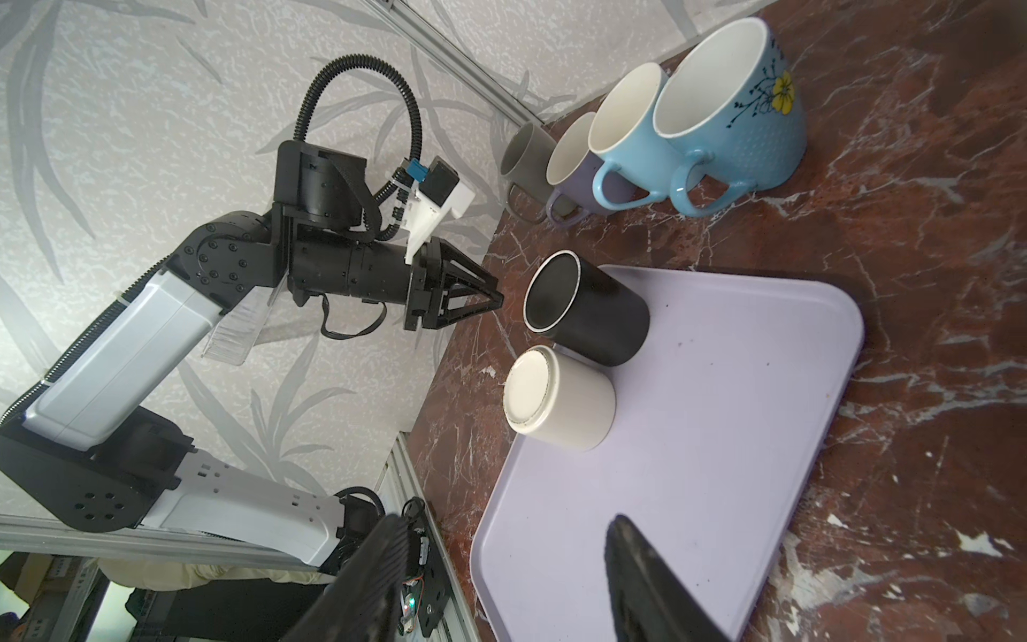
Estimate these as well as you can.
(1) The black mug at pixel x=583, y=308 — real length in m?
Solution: 0.122 meters.
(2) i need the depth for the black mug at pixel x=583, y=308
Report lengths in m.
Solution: 0.317 meters.
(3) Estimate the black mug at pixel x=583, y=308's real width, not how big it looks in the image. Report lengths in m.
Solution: 0.072 meters.
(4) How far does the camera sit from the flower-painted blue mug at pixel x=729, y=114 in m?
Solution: 0.243 meters.
